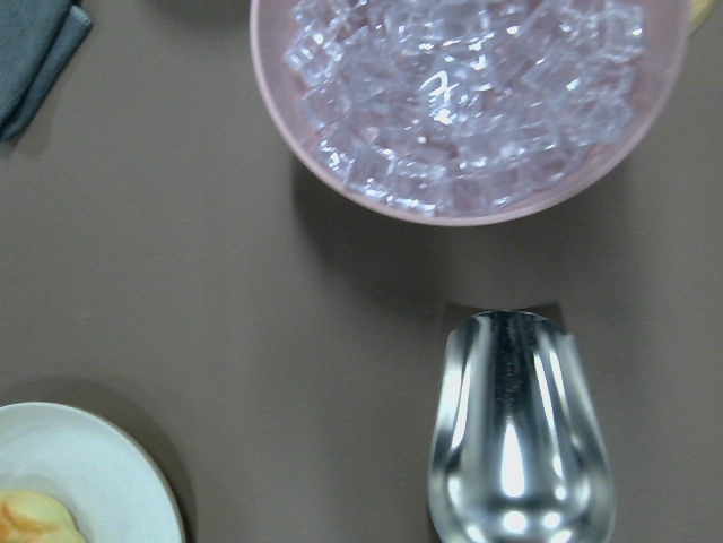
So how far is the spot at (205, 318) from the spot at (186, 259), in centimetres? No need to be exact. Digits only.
4
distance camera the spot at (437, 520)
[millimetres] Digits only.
300
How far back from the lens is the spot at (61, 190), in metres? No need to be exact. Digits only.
0.37
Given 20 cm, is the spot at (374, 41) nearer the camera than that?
no
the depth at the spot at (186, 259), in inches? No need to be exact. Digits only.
14
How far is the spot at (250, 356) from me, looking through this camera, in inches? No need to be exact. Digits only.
14
